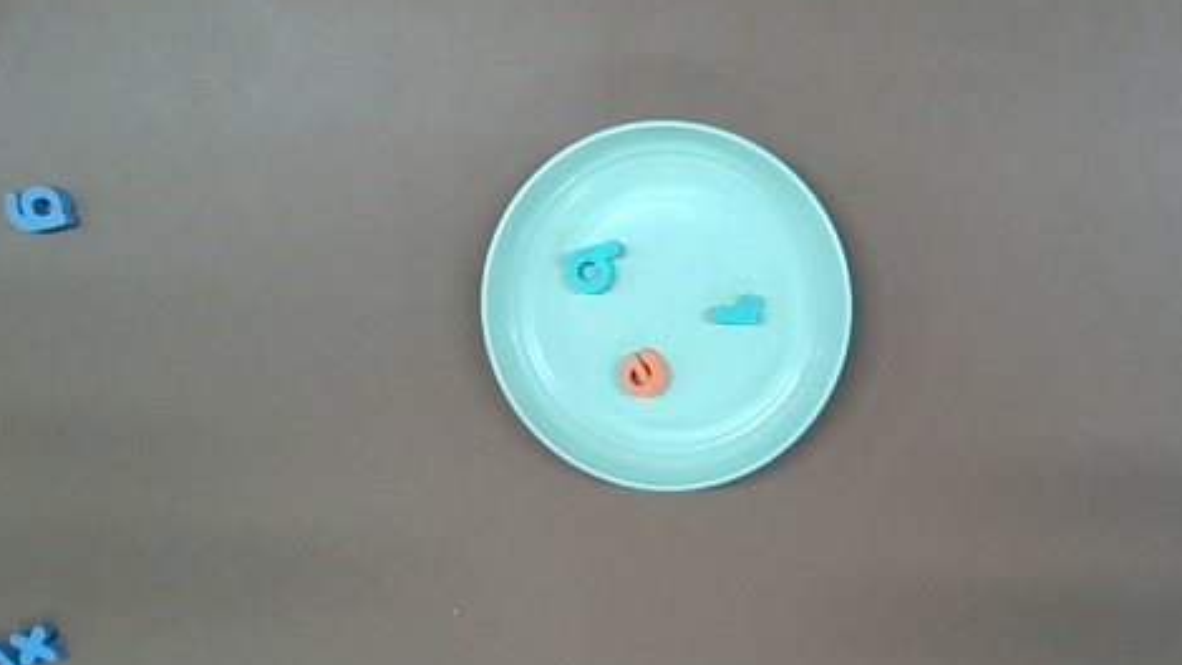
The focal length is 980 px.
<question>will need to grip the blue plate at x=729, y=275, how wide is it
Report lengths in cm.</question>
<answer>19.8 cm.</answer>
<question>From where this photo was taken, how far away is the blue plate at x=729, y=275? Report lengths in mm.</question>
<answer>537 mm.</answer>
